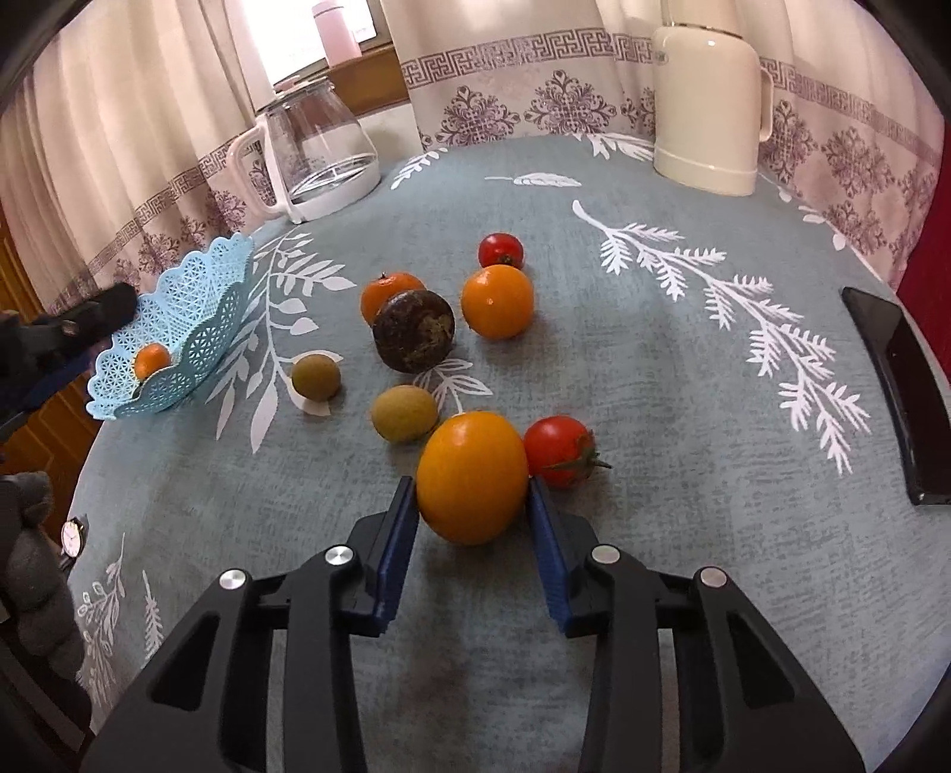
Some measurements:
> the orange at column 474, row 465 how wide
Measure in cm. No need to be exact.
4 cm
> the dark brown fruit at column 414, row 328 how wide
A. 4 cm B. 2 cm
A. 4 cm
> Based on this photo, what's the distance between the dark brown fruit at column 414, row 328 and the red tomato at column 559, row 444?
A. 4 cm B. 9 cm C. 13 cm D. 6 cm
B. 9 cm
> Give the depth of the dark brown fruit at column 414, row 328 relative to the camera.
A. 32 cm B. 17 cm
B. 17 cm
